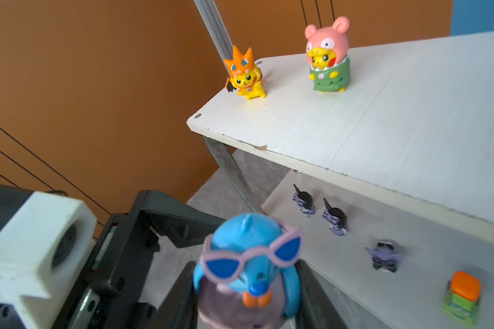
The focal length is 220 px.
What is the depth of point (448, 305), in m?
0.276
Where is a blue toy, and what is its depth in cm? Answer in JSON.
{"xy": [246, 277], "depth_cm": 7.0}
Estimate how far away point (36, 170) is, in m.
0.548
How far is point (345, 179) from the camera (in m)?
0.160
